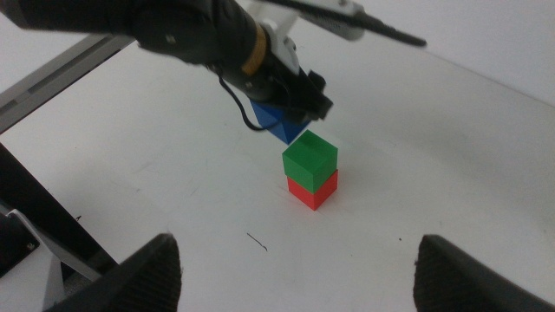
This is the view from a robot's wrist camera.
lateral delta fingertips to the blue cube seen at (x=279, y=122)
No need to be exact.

left 4 mm

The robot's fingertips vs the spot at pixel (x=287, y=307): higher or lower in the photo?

higher

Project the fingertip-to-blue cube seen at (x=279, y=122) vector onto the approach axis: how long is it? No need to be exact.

295 mm

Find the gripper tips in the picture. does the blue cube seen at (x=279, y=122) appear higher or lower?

higher

